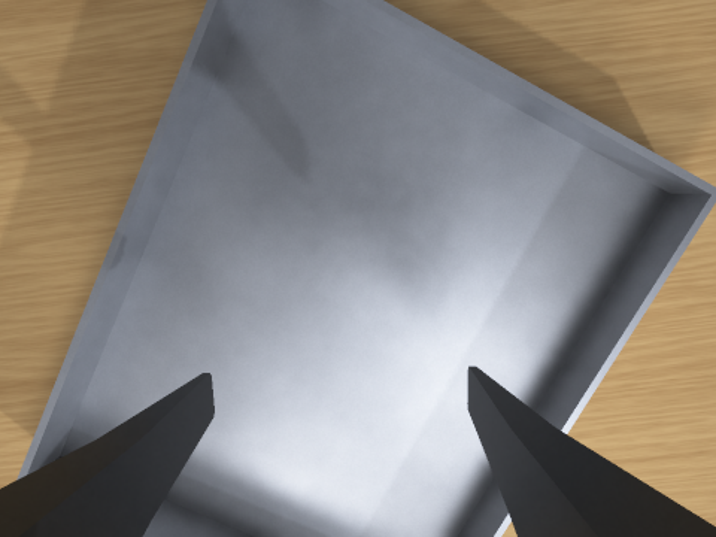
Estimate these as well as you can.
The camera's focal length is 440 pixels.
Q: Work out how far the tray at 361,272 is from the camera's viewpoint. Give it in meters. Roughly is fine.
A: About 0.20 m.
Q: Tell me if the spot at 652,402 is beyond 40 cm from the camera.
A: No.
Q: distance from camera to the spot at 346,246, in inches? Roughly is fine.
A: About 8 in.
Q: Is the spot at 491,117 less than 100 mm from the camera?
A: No.
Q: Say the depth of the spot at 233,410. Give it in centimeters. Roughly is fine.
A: About 21 cm.
